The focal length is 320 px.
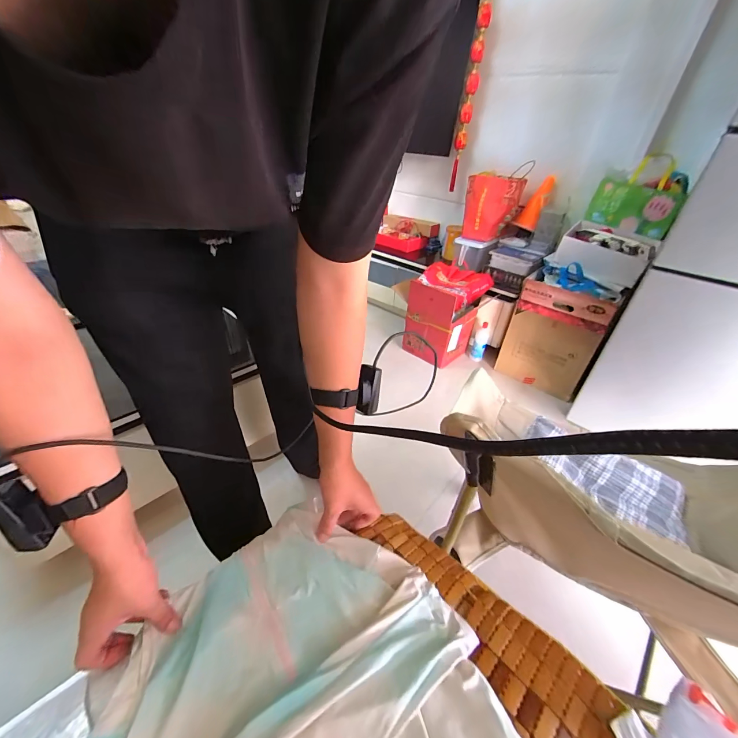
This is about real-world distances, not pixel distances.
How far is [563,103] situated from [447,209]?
75.3cm

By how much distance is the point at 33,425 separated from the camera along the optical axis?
0.29 meters

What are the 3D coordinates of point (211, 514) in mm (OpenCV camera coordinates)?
(-349, 321, 716)

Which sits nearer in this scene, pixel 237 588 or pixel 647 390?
pixel 237 588

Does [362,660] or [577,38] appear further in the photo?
[577,38]

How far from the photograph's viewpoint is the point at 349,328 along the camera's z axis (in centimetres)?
39.0

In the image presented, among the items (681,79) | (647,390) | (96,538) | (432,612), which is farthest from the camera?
(681,79)

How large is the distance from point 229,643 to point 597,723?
1.298 feet

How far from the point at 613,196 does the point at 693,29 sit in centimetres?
53.2

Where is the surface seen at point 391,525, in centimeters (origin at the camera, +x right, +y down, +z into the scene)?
(3.7, 25.2, 52.3)

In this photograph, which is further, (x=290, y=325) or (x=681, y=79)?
(x=681, y=79)

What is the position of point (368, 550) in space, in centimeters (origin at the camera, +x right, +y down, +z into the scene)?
(0.0, 25.3, 45.2)

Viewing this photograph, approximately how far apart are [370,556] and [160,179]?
0.47 m

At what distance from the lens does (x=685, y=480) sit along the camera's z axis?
733 millimetres

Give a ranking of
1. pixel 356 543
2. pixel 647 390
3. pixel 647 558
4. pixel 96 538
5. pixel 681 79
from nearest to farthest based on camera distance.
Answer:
pixel 647 558
pixel 96 538
pixel 356 543
pixel 647 390
pixel 681 79

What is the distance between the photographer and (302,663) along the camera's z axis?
34.9cm

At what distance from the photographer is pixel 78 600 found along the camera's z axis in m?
0.81

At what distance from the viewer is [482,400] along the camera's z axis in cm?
80.9

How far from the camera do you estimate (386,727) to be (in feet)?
0.98

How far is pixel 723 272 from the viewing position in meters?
0.67

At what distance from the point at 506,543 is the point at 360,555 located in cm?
34.1

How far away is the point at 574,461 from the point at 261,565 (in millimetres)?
624

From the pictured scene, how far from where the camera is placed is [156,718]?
1.024 feet
